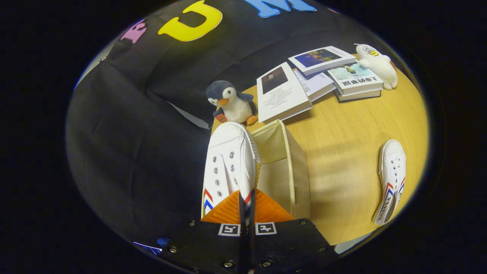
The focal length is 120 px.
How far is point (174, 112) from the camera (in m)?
0.839
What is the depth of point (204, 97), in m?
0.802
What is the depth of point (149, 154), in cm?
63.2
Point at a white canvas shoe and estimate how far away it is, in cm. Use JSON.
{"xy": [228, 163], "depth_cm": 14.4}
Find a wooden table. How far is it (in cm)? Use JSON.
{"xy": [342, 133], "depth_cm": 26.6}
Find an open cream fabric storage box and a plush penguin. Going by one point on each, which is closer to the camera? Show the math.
Open cream fabric storage box: at (283, 168), depth ~ 33.2 cm
Plush penguin: at (231, 102), depth ~ 40.9 cm
Depths: 33.2 < 40.9
Answer: open cream fabric storage box
